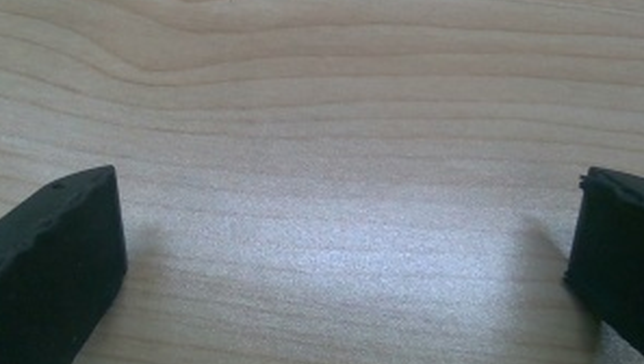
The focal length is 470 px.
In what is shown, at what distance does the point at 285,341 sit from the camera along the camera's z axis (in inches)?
3.76

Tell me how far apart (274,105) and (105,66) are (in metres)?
0.047

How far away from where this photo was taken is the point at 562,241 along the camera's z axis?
0.106 meters

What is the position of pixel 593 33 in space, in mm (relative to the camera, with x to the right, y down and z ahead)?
(74, -41, 130)

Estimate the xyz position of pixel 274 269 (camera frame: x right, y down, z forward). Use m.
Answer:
(-0.010, 0.019, 0.101)

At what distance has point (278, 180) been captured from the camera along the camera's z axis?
110mm

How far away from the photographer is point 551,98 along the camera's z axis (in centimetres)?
12.1

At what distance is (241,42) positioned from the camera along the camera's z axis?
12.5 centimetres

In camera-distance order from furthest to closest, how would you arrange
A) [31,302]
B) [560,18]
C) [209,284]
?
[560,18] > [209,284] > [31,302]

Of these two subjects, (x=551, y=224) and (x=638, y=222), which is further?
(x=551, y=224)

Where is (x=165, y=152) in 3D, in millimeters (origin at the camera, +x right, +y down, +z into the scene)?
(-38, -7, 112)

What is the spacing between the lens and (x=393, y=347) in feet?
0.314

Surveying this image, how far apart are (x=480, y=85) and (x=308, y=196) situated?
0.176 feet

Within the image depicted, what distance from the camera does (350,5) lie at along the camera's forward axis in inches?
5.18

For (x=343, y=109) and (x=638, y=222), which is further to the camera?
(x=343, y=109)

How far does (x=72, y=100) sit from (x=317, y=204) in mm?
68

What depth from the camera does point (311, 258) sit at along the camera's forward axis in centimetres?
10.2

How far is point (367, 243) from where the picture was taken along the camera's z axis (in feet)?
0.341

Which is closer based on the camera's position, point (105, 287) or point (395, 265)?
point (105, 287)

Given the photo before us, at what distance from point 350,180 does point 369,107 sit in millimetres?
21

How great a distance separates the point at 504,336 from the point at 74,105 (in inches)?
4.44

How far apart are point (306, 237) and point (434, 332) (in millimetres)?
32

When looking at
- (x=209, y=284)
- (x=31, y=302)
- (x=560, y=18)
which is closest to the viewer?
(x=31, y=302)
